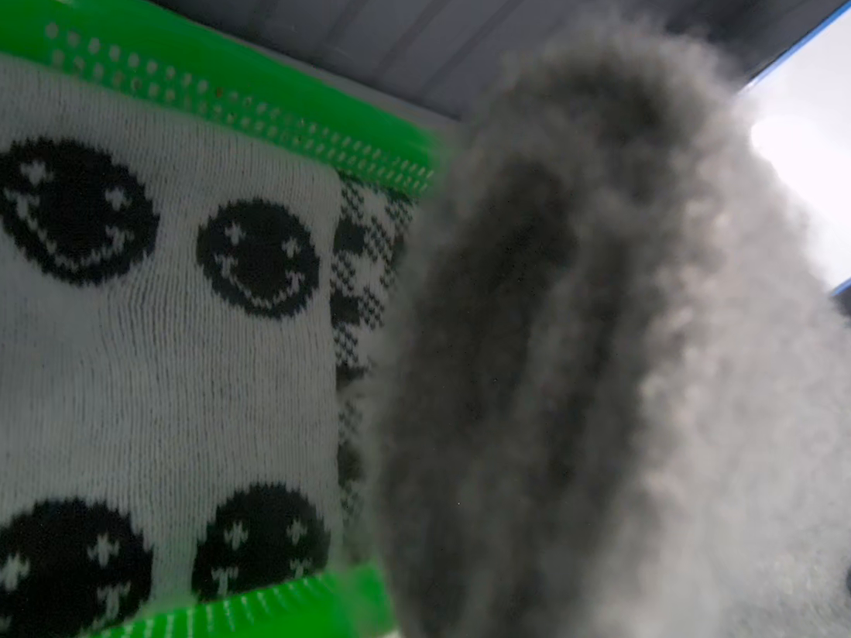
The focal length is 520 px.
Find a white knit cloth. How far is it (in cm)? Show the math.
Pixel: (121, 453)
Opposite edges: (107, 624), (139, 101)
Size in the image = √((139 - 107)² + (624 - 101)²) = 524 px
Real size ≈ 20.6 cm
Depth = focal length · real size / size in the image = 520 · 20.6 / 524 = 20.4 cm
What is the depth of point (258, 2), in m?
0.38
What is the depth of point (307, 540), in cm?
24.9
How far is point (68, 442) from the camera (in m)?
0.19
